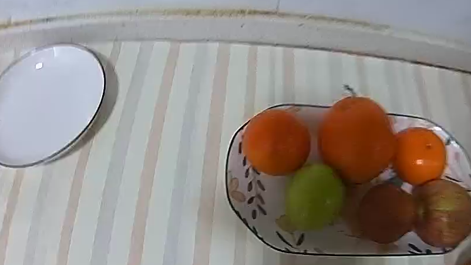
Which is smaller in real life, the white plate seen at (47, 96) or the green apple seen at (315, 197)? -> the green apple
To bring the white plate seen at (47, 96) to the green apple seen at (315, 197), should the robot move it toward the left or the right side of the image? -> right
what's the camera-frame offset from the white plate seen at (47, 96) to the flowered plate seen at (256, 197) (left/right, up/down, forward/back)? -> right by 255 mm, down by 118 mm, back by 48 mm
